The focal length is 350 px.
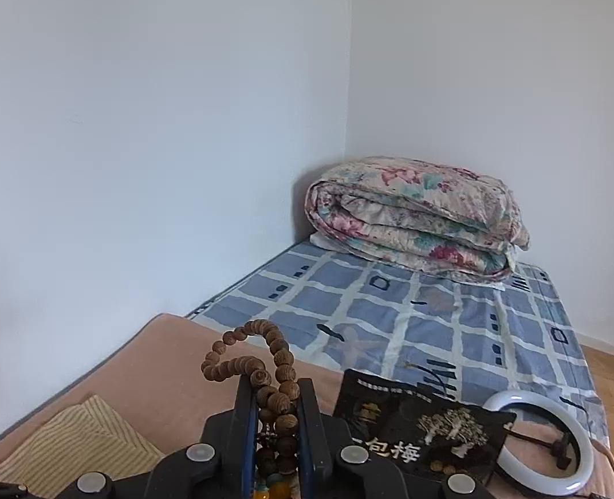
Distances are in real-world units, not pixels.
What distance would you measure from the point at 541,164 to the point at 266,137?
1157mm

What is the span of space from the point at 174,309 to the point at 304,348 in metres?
0.301

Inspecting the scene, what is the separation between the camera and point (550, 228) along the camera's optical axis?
4.242ft

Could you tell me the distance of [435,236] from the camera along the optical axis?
108.6 centimetres

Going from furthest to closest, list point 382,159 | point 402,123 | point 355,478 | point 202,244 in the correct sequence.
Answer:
point 402,123, point 382,159, point 202,244, point 355,478

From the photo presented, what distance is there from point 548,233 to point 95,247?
1634 mm

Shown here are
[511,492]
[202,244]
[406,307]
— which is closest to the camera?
[511,492]

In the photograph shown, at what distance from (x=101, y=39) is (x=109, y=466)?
0.635 meters

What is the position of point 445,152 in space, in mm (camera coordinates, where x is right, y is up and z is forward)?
(599, 430, 1404)

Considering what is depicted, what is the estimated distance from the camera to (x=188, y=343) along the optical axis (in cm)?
62.8

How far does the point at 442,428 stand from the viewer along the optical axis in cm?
37.4

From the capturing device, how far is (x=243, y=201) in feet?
2.986

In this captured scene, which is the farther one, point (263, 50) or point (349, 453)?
point (263, 50)

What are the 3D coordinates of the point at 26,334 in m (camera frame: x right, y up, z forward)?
(-0.425, -0.117, 0.398)

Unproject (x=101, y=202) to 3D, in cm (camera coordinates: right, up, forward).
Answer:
(-33.3, 8.6, 50.6)

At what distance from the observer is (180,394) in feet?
1.670

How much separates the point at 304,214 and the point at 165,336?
0.779m

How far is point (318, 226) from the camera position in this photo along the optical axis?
46.65 inches

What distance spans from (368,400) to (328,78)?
1197 millimetres

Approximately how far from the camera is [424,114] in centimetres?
139.1

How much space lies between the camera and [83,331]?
1.670 ft

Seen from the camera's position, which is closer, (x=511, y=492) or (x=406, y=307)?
(x=511, y=492)

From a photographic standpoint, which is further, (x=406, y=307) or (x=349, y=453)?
(x=406, y=307)
